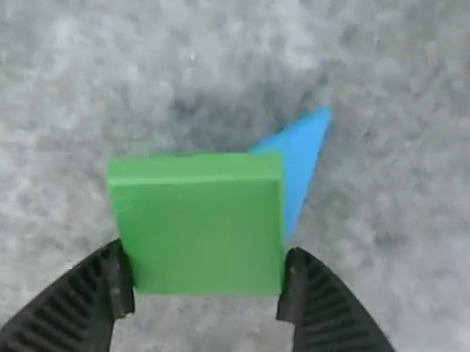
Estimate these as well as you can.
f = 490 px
What's the grasp width for the green square?
3.6 cm.
Guess how far the green square is from the lens.
10.9 cm.
Need depth of the light blue triangle from the camera.
12.1 cm.
